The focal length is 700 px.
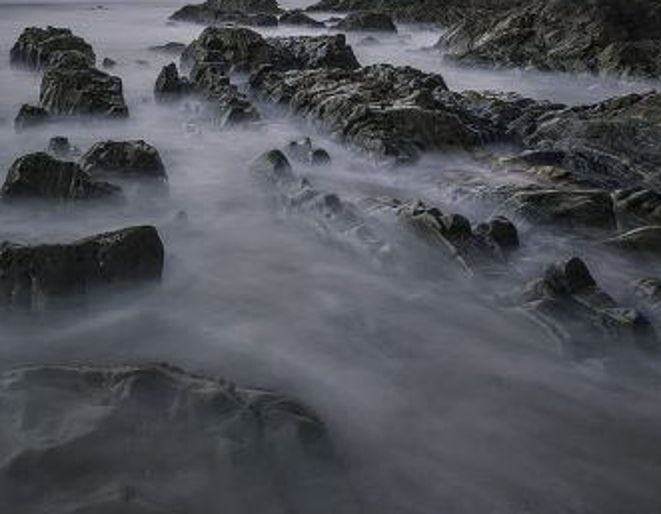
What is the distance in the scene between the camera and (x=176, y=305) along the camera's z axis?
244 inches

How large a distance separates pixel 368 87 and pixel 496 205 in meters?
6.52

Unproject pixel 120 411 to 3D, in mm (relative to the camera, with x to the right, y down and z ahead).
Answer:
(-1318, 956, 4384)

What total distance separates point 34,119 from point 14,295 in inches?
349

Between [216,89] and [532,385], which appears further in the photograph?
[216,89]

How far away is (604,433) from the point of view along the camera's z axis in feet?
15.4

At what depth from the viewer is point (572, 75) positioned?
22.7 meters

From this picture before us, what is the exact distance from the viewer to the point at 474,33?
27.5 m

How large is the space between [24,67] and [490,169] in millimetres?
18587

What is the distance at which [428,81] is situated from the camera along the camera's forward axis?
15.4m

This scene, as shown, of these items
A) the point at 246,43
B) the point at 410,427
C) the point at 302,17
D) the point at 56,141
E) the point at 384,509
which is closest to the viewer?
the point at 384,509

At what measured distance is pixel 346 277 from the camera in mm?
7002

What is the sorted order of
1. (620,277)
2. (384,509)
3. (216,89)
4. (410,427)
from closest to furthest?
(384,509), (410,427), (620,277), (216,89)

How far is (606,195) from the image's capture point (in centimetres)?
837

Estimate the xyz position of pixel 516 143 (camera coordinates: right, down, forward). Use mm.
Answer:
(3173, -1971, 12005)

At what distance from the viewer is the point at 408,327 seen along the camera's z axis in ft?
19.9

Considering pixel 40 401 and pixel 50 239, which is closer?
pixel 40 401

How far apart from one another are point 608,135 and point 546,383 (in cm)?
705

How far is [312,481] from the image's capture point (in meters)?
4.02

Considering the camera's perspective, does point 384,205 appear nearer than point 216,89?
Yes

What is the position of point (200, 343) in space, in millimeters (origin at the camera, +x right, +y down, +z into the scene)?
(-1051, 683, 5629)

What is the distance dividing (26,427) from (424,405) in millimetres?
2602

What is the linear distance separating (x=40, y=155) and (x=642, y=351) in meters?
6.91
